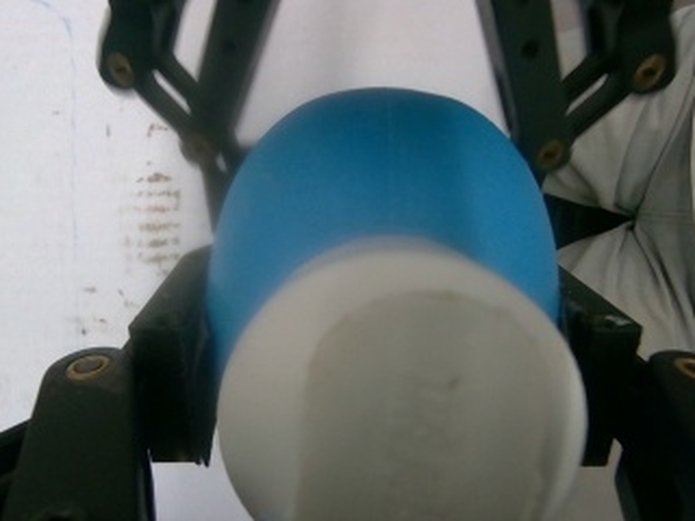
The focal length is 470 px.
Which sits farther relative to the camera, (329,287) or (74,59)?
(74,59)

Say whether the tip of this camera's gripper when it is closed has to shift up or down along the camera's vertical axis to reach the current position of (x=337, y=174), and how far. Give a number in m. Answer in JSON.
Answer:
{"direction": "up", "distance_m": 0.021}

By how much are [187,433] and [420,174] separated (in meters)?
0.057

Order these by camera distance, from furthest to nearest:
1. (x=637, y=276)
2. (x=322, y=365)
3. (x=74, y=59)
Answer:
1. (x=637, y=276)
2. (x=74, y=59)
3. (x=322, y=365)

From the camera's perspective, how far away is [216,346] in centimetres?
8.2

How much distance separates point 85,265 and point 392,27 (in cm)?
26.5

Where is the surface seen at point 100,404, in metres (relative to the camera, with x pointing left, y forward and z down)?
(0.034, 0.063, 0.020)

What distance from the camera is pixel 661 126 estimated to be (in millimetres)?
425

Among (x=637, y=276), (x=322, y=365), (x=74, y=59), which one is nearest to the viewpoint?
(x=322, y=365)

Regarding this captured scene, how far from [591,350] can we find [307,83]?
273 millimetres

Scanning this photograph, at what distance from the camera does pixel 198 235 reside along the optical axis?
320 millimetres

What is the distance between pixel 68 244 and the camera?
32.1 cm

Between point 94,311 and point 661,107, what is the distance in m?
0.488

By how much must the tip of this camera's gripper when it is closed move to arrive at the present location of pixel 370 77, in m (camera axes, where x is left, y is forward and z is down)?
(-0.013, 0.196, -0.127)

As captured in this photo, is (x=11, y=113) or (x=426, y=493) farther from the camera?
(x=11, y=113)

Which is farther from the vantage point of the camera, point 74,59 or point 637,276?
point 637,276

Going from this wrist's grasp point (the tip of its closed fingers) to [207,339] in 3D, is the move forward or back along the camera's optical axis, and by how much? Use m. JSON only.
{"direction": "back", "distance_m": 0.031}

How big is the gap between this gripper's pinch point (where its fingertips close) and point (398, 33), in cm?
24.9

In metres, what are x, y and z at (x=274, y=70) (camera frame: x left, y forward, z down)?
(0.048, 0.309, -0.126)

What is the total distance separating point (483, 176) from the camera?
7.8 centimetres

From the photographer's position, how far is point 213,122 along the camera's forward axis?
0.095 metres

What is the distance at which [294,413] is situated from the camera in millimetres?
64

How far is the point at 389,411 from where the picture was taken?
64 millimetres

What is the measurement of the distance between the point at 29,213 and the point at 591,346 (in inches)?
14.21

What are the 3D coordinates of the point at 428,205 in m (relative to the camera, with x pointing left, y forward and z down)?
(-0.012, 0.074, -0.009)

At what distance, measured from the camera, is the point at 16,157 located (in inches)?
12.36
